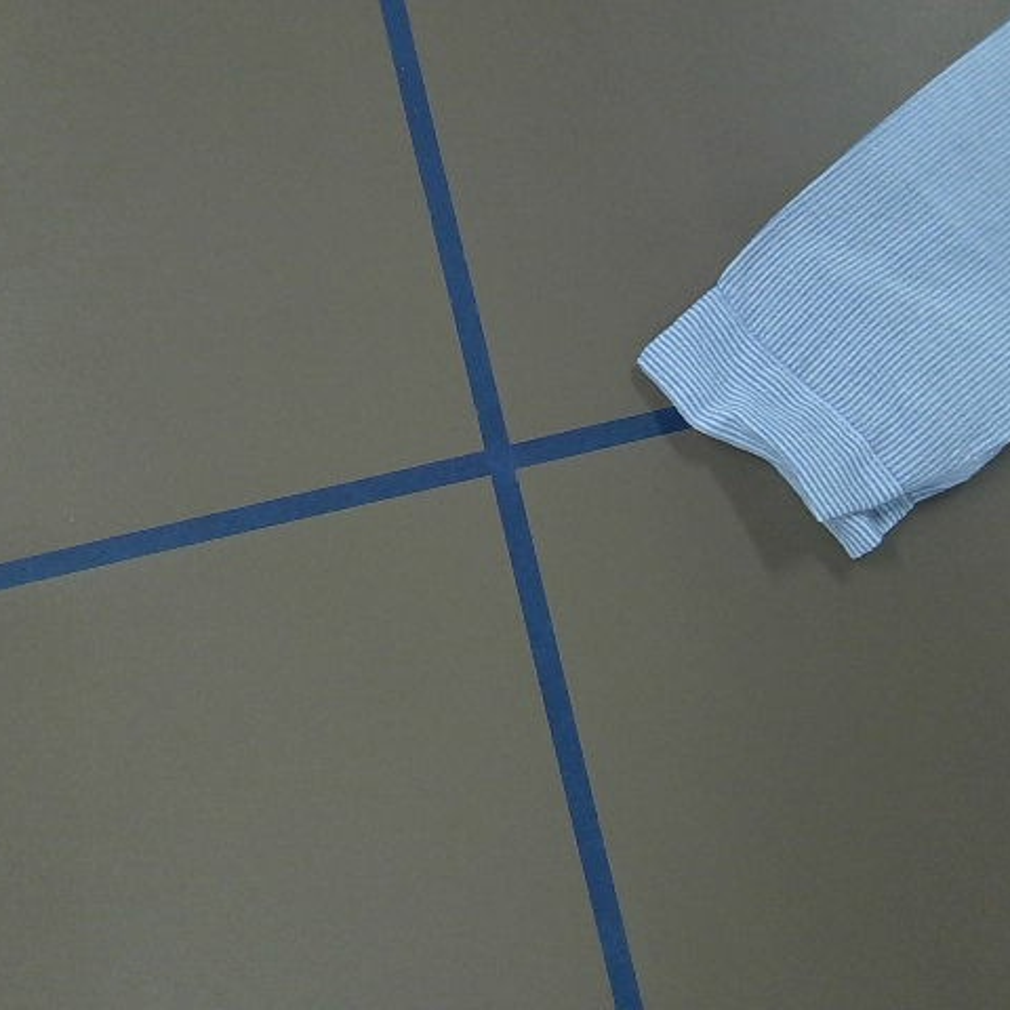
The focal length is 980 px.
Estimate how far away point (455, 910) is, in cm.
36.8
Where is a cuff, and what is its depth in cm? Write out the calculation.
Location: (788, 423)
Edges: (673, 324), (883, 537)
Size in pixels = sqrt((883 - 673)**2 + (537 - 324)**2) = 299 px
Actual size ~ 11.4 cm
Depth = focal length * actual size / size in pixels = 980 * 11.4 / 299 = 37.4 cm
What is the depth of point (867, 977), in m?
0.365
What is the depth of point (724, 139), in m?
0.392
